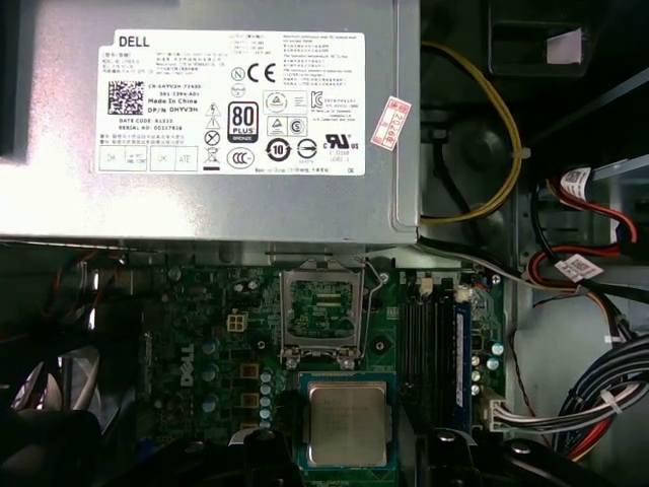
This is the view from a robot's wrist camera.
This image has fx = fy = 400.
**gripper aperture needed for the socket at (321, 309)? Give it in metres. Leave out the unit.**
0.050

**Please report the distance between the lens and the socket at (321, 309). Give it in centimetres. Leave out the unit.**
25.6

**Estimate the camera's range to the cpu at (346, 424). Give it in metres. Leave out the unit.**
0.151

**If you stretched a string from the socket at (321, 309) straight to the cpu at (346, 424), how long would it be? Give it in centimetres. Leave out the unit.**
10.9

